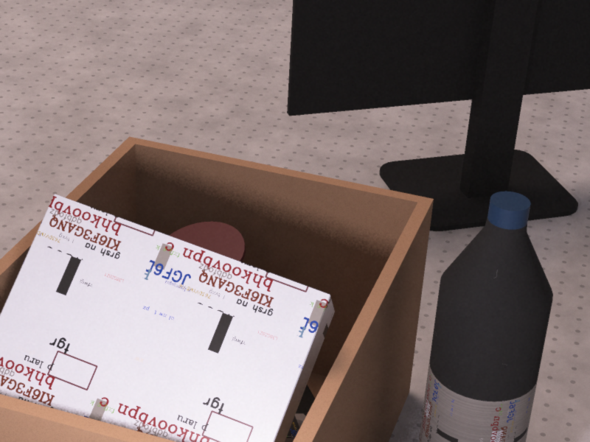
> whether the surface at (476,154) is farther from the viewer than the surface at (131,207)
yes
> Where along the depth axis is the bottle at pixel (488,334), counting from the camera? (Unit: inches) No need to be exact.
roughly 36 inches
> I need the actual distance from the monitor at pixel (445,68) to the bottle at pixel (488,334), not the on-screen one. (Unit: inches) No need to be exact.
roughly 24 inches
